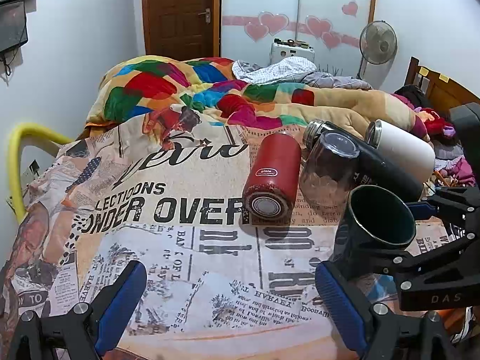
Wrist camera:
The estimated depth of the small black cup from the camera is 18.8 cm.
The physical width of the red bottle comes out to 5.4 cm.
